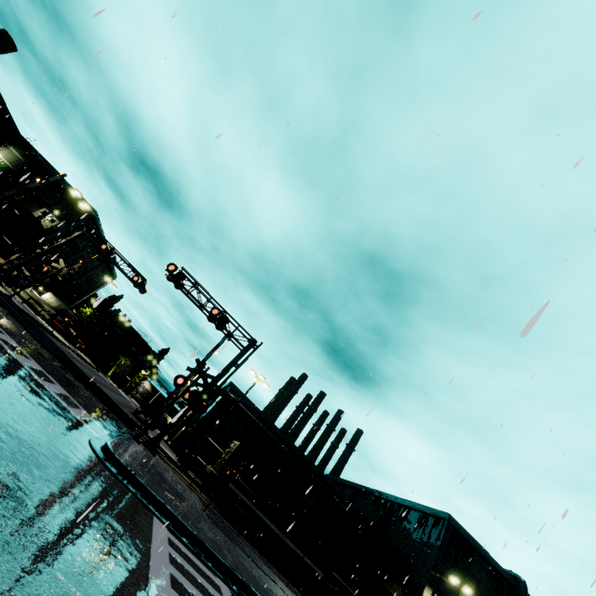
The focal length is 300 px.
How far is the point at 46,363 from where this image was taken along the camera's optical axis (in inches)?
575

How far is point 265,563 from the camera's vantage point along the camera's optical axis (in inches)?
695

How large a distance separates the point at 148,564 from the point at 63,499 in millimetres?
1940

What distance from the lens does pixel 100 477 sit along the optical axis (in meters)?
7.07

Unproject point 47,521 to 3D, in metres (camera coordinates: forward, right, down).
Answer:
(3.89, -3.27, 2.91)

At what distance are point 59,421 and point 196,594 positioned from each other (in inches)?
222

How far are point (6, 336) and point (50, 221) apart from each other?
40.6m

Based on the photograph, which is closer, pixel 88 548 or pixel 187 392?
pixel 88 548

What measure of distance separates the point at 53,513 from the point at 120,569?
1.29 m

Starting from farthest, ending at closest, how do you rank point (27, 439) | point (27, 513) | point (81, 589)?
point (27, 439) > point (27, 513) > point (81, 589)

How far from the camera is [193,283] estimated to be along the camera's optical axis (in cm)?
2134

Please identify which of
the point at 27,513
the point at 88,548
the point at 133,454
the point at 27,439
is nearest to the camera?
the point at 27,513

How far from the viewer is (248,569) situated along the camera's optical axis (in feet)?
35.7

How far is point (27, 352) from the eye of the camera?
42.5 ft

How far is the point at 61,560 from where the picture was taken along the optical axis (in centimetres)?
349

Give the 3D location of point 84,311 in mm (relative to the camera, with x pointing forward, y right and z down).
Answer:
(77562, -55627, 3515)

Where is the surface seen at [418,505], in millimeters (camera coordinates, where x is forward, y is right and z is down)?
(40781, 16504, 28356)

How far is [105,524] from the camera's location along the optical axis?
5.20 meters

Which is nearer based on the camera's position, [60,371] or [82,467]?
[82,467]

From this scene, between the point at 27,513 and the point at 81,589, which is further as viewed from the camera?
the point at 27,513

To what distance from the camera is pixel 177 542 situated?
7.80 meters

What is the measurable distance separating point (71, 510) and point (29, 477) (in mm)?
818

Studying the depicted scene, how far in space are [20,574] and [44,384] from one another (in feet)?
32.5
